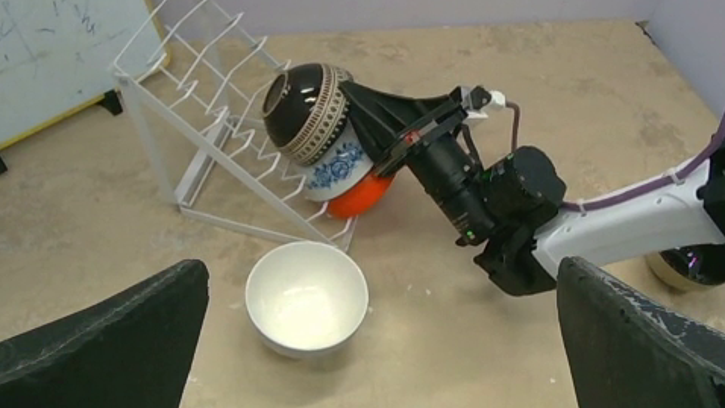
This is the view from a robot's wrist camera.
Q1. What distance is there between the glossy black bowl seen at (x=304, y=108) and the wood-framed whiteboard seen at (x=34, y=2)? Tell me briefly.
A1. Approximately 35.5 cm.

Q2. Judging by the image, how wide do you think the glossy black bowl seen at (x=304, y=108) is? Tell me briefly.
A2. I'd put it at 8.5 cm.

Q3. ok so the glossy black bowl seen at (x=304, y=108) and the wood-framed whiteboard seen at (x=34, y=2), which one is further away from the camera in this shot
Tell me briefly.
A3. I think the wood-framed whiteboard.

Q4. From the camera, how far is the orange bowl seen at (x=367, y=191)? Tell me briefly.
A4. Roughly 63.4 cm.

